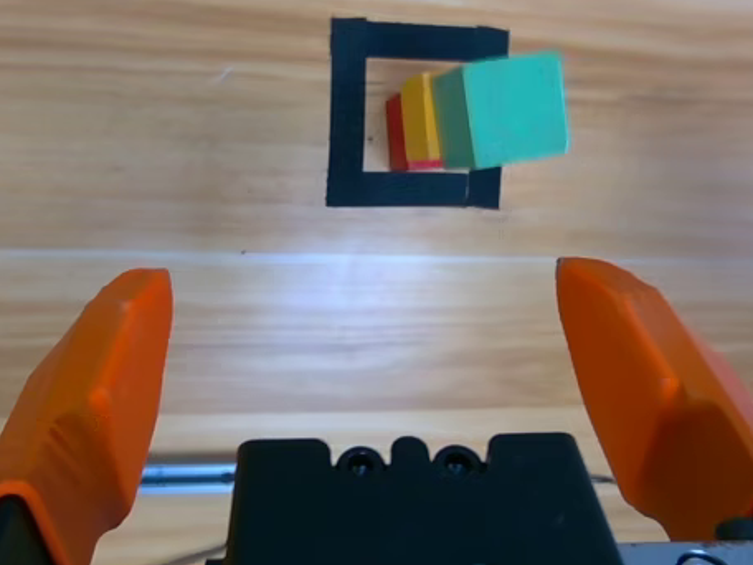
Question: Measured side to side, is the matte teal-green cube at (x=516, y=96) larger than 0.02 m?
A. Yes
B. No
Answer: A

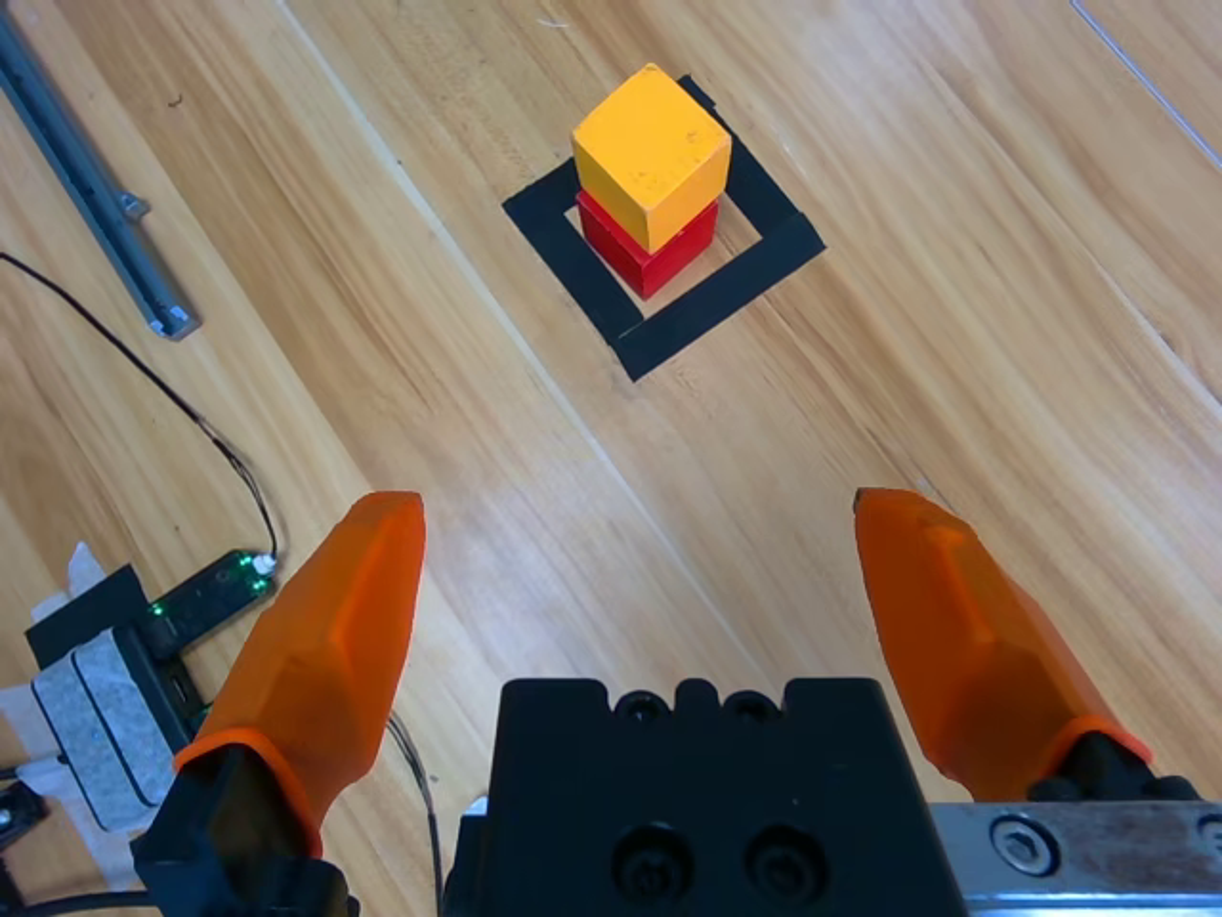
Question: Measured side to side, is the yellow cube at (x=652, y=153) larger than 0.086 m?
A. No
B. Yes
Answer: A

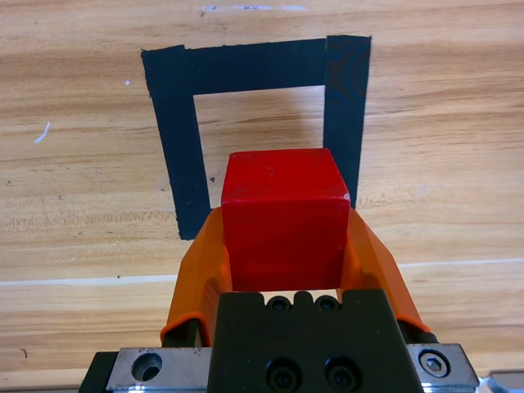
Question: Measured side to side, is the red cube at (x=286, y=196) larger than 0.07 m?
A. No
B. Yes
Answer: A

